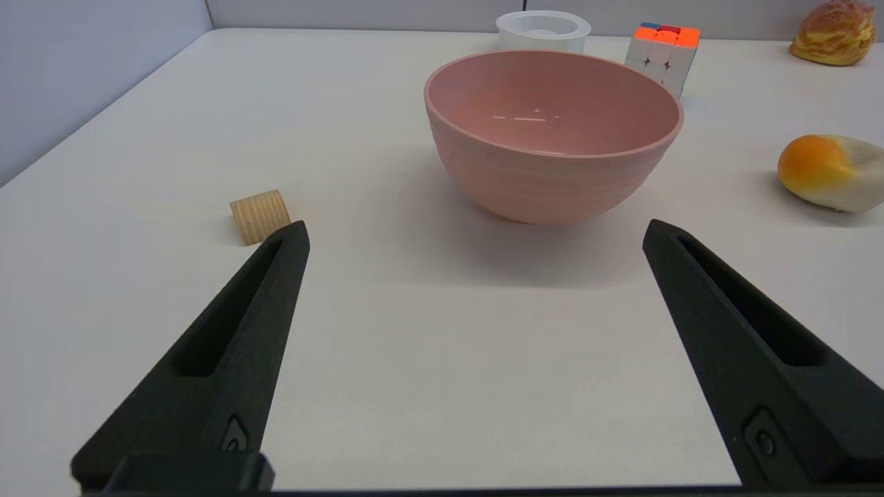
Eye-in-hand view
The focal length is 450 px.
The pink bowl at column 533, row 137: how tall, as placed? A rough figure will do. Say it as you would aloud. three inches
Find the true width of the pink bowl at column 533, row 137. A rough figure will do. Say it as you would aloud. five inches
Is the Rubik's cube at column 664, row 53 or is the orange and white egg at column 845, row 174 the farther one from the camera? the Rubik's cube
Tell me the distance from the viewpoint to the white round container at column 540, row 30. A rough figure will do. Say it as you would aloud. twenty-one inches
